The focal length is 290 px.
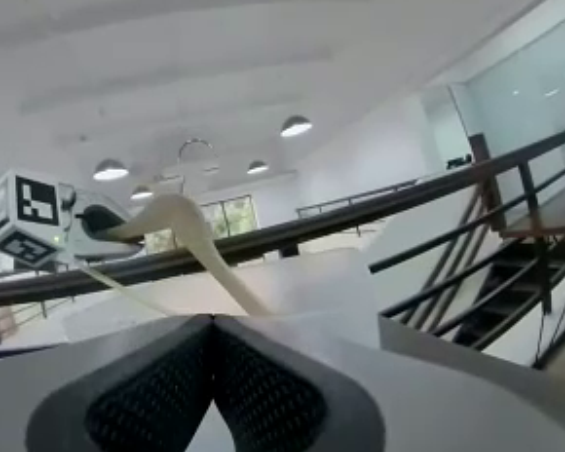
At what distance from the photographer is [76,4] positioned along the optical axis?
2.096 meters

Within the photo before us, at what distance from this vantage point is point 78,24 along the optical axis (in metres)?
2.352

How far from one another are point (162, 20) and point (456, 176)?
3541 mm

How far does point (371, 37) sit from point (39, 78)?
17.249 feet

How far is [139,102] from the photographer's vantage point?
13.758ft

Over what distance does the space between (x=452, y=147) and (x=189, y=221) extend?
587.0 cm

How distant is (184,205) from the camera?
340 millimetres

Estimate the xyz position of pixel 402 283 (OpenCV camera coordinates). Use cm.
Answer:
(118.7, 58.1, 297.7)

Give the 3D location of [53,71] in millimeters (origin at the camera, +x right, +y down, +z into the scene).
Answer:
(-3019, -2014, 2819)

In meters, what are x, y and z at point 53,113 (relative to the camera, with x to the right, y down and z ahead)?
(-3.684, -1.733, 3.630)

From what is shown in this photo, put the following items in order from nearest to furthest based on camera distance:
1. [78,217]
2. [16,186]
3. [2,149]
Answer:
[16,186] → [78,217] → [2,149]

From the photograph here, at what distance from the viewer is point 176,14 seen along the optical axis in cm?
283.5

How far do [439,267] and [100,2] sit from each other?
4.654m

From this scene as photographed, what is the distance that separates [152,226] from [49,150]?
6.148 meters

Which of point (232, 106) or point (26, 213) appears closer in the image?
point (26, 213)

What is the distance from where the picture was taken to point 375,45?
4403 mm

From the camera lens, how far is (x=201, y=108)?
499.4 centimetres

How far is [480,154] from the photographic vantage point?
3.306 meters

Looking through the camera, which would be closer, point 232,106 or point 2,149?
point 2,149

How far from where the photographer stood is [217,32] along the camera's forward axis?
10.981 feet

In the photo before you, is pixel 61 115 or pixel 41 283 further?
pixel 61 115

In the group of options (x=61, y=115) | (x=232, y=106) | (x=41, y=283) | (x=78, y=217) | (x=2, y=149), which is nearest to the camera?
(x=78, y=217)

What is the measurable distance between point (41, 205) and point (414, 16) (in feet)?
16.466
